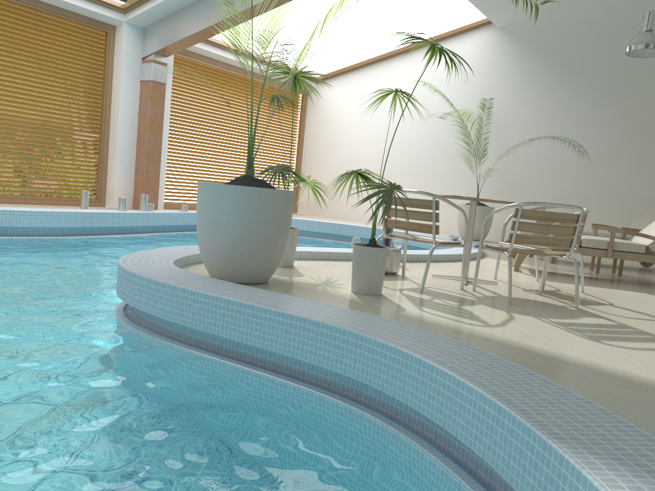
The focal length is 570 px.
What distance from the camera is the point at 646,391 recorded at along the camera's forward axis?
2.26 m

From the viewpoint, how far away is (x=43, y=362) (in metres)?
2.66

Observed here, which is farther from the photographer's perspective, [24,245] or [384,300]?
[24,245]

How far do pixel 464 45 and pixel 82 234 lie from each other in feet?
27.0

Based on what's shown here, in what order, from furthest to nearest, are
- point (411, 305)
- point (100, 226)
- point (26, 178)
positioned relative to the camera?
point (26, 178) → point (100, 226) → point (411, 305)

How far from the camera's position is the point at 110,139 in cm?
951

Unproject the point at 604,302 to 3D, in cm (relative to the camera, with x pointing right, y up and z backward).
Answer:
(219, -45, -448)

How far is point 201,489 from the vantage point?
171 centimetres

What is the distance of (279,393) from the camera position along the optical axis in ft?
8.40

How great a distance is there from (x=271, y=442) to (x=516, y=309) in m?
2.28

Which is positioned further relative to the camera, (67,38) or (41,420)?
(67,38)

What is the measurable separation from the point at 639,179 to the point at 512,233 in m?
7.16

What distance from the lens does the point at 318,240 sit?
33.6 feet

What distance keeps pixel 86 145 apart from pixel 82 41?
167 cm

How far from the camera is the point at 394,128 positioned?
12.5 m

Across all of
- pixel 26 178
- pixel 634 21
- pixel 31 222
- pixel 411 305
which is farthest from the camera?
pixel 634 21

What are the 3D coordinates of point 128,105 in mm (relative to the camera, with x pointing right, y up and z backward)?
(-3324, 2339, -9494)

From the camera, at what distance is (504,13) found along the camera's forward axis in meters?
10.5

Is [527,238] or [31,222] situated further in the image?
[31,222]

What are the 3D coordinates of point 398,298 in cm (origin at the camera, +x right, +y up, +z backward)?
(47, -35, -379)

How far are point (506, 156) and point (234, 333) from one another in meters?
9.40

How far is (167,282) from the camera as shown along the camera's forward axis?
3146 mm

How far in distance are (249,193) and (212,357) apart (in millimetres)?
1095
